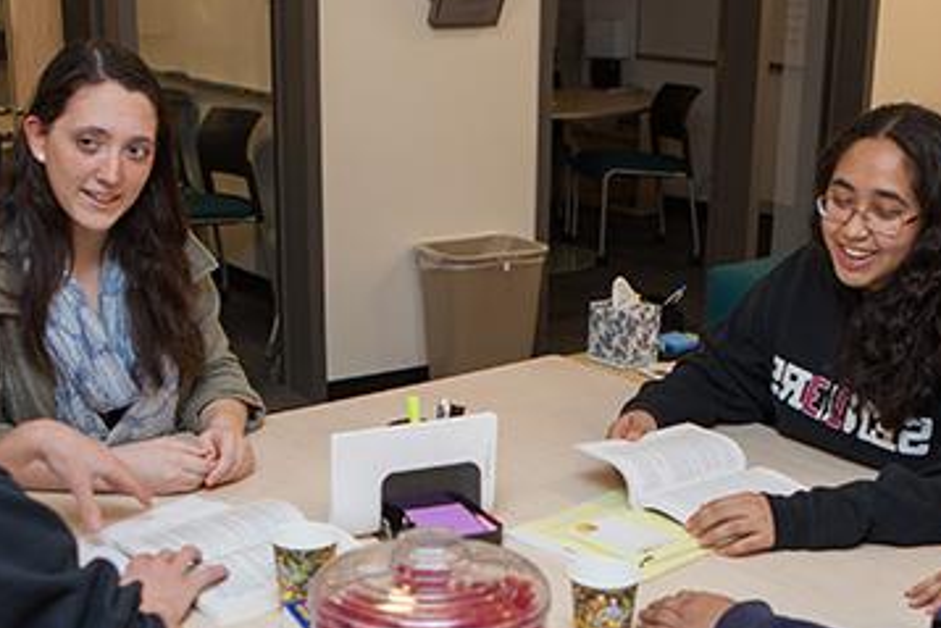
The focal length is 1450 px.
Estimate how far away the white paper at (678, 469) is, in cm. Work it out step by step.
Opposite edges: (580, 449), (804, 487)
Physical size ≈ 30.7 cm
Size in the image = √((804 − 580)² + (487 − 449)²) = 227 px
Distance = focal length × physical size / size in the image = 1450 × 30.7 / 227 = 196.1 cm
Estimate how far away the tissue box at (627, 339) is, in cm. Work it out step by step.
Opposite edges: (586, 334), (659, 334)
Physical size ≈ 12.8 cm
Size in the image = 659 − 586 = 73 px
Distance = focal length × physical size / size in the image = 1450 × 12.8 / 73 = 254.2 cm
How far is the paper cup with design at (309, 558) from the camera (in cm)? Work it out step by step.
Opposite edges: (272, 542), (356, 542)
Physical size ≈ 9.0 cm
Size in the image = 356 − 272 = 84 px
Distance = focal length × physical size / size in the image = 1450 × 9.0 / 84 = 155.4 cm
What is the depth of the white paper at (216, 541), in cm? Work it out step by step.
Opposite edges: (81, 553), (273, 553)
Physical size ≈ 22.6 cm
Size in the image = 273 − 81 = 192 px
Distance = focal length × physical size / size in the image = 1450 × 22.6 / 192 = 170.7 cm
